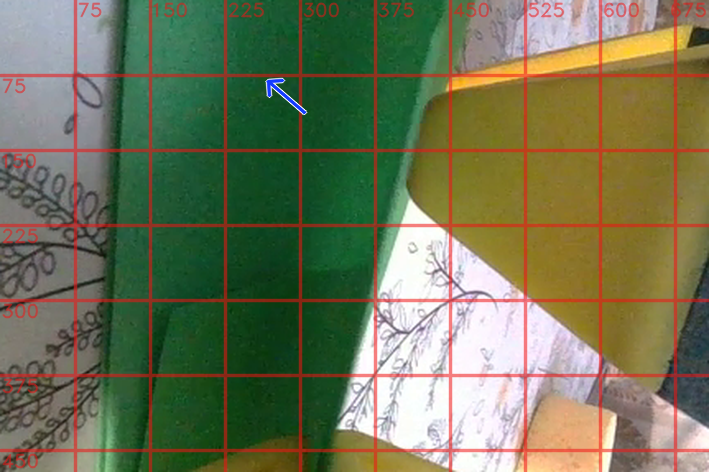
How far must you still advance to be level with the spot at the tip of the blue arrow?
Around 0.023 m to go.

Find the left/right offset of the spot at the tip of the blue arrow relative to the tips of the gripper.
0.007 m to the left.

